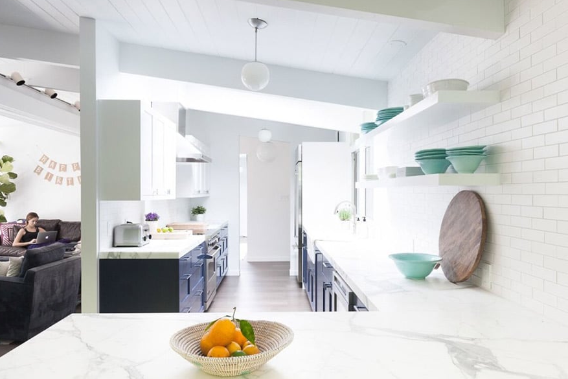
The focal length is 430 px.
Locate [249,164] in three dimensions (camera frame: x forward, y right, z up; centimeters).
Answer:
(915, -73, 52)

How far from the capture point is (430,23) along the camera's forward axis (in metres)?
2.11

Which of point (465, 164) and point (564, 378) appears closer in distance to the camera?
point (564, 378)

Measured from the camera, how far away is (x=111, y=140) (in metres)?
3.55

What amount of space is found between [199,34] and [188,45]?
39 centimetres

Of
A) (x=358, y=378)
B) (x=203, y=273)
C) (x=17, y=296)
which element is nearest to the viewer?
(x=358, y=378)

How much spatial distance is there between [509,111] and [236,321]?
1645 millimetres

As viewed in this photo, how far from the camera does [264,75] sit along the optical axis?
126 inches

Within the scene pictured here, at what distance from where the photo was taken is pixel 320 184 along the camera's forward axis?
6445mm

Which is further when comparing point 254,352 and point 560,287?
point 560,287

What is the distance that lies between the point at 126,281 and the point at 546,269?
3007 mm

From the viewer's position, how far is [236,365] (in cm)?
114

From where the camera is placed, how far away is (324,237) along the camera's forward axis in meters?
4.79

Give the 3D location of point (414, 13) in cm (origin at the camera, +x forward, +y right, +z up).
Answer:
(209, 64, 86)

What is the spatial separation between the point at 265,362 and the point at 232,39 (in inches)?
117

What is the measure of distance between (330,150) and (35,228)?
17.8ft

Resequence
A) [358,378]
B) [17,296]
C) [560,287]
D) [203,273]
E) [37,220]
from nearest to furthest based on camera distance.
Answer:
[358,378], [560,287], [17,296], [203,273], [37,220]

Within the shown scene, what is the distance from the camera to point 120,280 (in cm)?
353

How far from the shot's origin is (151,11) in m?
3.18

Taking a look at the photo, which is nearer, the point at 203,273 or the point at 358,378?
the point at 358,378

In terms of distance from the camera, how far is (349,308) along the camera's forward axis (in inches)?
99.3

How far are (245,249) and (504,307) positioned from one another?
8.96 m

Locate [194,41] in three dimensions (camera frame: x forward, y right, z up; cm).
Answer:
(377, -78, 129)
